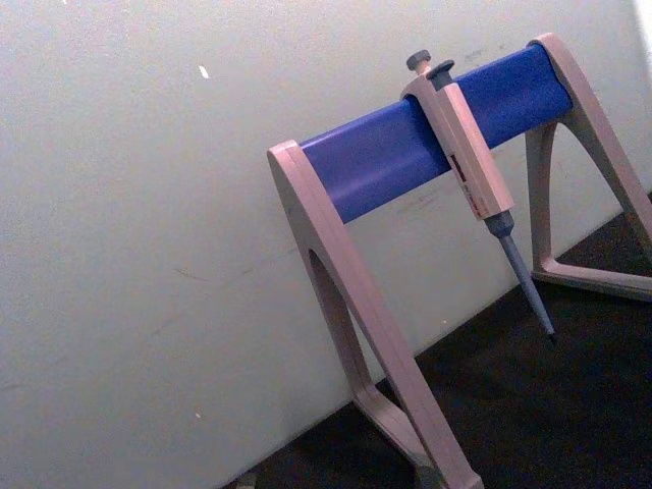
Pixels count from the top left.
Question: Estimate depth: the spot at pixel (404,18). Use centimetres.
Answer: It's roughly 38.3 cm from the lens.

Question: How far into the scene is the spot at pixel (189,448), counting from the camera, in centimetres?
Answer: 39.0 cm from the camera.

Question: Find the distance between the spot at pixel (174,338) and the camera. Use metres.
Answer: I'd estimate 0.368 m.

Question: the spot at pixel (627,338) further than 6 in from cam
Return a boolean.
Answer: True

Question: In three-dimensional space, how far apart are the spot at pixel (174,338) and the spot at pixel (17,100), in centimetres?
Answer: They're about 22.7 cm apart.

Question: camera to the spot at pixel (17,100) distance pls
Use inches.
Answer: I'd estimate 11.7 in.

